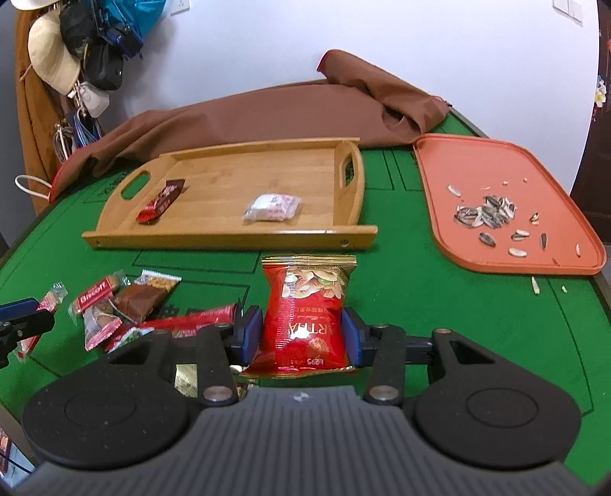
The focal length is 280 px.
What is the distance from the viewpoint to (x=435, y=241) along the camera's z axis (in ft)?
0.90

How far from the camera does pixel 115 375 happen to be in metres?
0.06

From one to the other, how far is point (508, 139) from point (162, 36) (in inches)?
55.47

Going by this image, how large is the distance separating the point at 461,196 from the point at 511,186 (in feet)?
0.35

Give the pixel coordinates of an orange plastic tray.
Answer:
[565, 229]

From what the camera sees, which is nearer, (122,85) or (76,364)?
(76,364)

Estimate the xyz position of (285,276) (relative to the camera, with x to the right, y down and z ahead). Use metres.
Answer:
(-0.009, 0.018, 0.150)

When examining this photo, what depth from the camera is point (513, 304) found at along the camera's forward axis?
0.678 ft

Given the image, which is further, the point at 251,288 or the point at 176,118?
the point at 176,118

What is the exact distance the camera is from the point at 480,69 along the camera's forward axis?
0.71 meters

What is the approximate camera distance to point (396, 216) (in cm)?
32.0

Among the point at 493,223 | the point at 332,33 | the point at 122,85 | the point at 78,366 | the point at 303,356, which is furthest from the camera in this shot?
the point at 122,85

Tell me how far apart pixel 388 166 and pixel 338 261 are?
311 mm

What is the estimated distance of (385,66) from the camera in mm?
797

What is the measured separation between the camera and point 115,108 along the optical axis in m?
1.00

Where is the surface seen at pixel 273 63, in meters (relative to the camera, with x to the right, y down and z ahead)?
(-0.100, -0.625, 0.844)

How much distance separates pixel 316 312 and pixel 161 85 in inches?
46.86

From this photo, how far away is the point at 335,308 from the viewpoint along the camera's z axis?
0.455 feet
